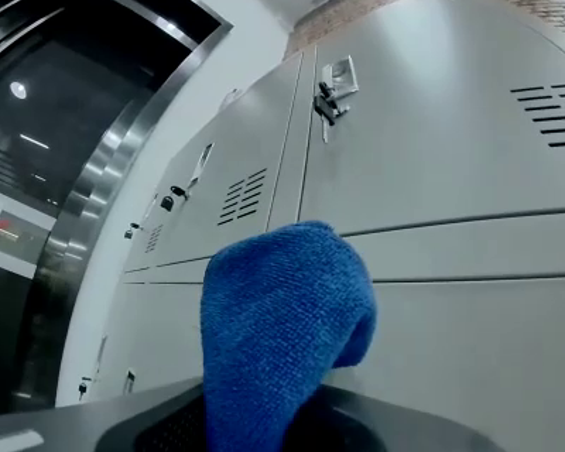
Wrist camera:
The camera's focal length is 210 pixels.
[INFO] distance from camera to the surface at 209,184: 33.1 cm
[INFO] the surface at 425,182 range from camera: 12.2 cm
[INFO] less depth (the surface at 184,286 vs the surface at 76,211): the surface at 184,286
